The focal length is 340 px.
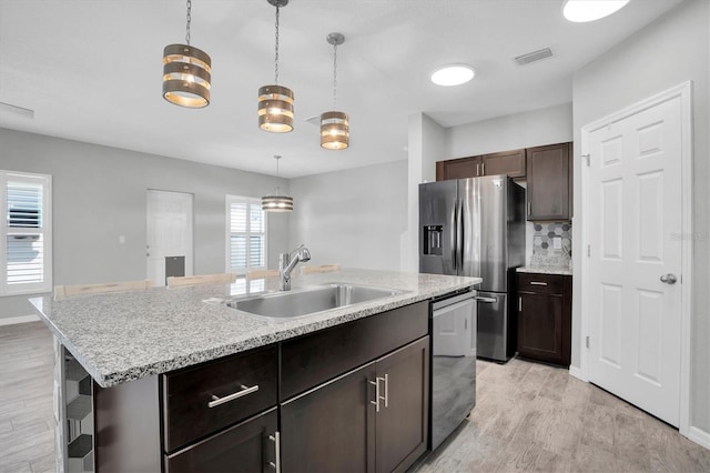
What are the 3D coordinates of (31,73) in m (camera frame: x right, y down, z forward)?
(-2.82, -1.42, 2.97)

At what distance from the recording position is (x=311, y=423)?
1147 mm

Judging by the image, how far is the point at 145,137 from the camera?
15.8 ft

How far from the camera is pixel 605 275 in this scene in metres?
2.67

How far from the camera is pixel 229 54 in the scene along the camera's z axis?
268 cm

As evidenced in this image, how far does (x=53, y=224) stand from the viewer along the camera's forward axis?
188 inches

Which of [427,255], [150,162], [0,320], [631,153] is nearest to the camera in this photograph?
[631,153]

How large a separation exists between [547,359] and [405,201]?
3686 mm

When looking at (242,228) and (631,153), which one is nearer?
(631,153)

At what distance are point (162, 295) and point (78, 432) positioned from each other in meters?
0.60

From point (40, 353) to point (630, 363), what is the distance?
5.26m

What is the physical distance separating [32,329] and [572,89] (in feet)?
22.1

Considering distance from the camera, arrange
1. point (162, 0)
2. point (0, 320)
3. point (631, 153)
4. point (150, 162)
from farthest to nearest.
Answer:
1. point (150, 162)
2. point (0, 320)
3. point (631, 153)
4. point (162, 0)

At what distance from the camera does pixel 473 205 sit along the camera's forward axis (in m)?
3.40

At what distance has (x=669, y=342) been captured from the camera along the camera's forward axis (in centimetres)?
216

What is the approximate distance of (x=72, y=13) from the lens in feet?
7.20

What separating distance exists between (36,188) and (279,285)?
4.84 m

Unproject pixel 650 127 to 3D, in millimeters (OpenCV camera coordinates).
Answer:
(2002, -740, 2307)

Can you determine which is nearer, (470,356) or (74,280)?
(470,356)

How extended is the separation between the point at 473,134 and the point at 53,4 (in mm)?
3967

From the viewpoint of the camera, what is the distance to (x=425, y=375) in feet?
5.85

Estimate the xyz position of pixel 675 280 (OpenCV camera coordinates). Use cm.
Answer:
(200, 27, 212)

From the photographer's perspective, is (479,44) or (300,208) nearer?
(479,44)
